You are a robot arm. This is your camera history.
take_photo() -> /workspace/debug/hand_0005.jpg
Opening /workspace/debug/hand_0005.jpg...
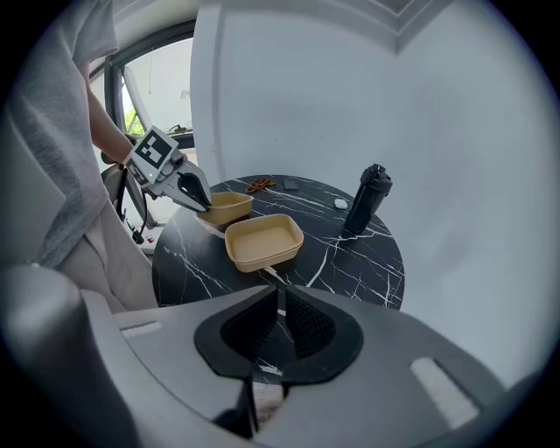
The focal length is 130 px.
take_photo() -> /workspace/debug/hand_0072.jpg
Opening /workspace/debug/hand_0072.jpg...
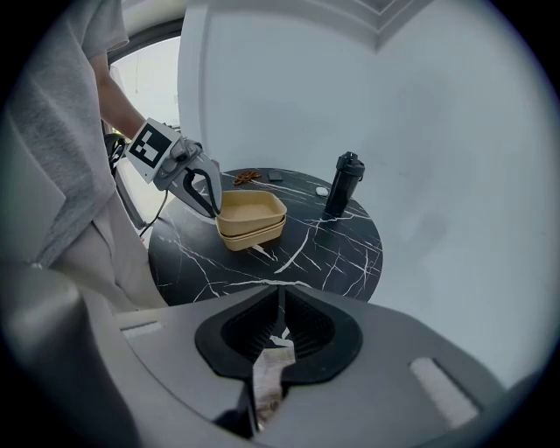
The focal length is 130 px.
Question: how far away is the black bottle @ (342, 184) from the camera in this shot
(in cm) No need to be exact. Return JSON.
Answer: {"answer_cm": 39}

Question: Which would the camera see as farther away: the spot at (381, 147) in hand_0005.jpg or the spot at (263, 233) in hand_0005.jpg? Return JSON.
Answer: {"answer": "spot at (381, 147) in hand_0005.jpg"}

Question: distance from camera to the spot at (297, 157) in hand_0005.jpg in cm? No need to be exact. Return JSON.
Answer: {"answer_cm": 68}

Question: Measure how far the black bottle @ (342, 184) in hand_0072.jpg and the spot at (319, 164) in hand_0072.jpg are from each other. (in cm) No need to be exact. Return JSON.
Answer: {"answer_cm": 49}

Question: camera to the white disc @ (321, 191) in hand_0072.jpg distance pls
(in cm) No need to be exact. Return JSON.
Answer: {"answer_cm": 56}

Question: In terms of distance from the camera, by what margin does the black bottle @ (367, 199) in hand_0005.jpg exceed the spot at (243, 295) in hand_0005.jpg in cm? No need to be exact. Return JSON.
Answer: {"answer_cm": 24}

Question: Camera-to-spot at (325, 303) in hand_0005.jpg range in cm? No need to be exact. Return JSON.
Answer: {"answer_cm": 7}

